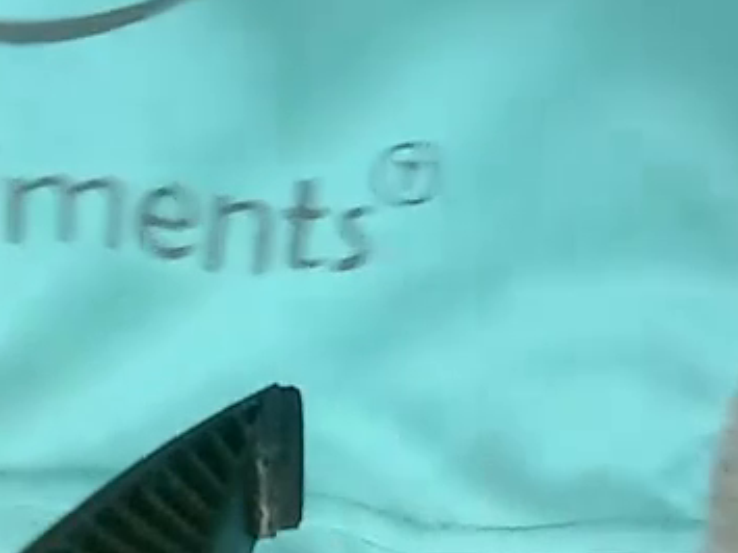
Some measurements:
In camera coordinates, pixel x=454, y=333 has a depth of 7.3 inches.
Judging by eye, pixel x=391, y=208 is 7.0 inches from the camera.
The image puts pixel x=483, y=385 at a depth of 7.5 inches.
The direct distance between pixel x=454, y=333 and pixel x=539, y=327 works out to 0.7 inches.
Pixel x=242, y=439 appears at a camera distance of 4.7 inches.
